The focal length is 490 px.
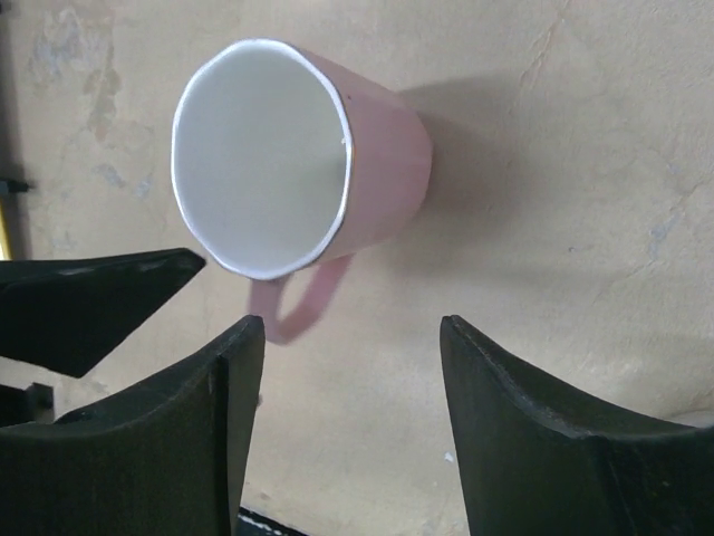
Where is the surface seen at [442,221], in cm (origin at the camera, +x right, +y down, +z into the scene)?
(4.5, -2.5, 25.9)

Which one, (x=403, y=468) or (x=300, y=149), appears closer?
(x=300, y=149)

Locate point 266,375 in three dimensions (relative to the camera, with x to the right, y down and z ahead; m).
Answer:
(-0.064, 0.076, 0.343)

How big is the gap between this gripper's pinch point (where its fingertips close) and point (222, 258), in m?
0.07

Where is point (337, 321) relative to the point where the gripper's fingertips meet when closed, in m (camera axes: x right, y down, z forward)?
(-0.011, 0.016, 0.154)

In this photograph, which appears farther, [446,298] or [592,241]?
[446,298]

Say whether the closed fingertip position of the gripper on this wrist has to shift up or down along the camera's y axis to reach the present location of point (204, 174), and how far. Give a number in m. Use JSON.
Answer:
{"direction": "up", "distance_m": 0.056}

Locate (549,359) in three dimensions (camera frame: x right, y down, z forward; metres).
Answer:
(0.097, 0.046, 0.244)

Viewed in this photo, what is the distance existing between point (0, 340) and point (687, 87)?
285 mm

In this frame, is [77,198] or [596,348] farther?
[77,198]

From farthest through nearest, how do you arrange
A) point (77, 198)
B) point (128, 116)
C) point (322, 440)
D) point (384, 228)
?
point (77, 198) > point (128, 116) > point (322, 440) > point (384, 228)

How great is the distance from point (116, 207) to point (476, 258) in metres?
0.30

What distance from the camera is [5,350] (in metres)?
0.18

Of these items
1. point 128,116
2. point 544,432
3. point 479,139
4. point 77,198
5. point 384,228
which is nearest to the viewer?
point 544,432

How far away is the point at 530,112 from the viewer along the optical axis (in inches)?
9.00

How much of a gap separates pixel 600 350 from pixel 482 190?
96 millimetres

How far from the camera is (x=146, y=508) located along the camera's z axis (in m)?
0.07

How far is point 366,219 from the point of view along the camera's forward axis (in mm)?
186

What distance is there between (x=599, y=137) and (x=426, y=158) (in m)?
0.08

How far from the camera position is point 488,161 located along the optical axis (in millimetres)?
242

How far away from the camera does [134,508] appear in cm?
6.2

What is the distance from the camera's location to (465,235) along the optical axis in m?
0.25

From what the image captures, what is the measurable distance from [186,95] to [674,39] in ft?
0.65

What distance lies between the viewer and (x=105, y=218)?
401mm

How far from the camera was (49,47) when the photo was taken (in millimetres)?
399

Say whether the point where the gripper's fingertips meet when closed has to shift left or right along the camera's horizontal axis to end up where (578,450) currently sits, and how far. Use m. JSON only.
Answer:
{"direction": "right", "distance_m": 0.027}

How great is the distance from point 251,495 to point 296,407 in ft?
0.32
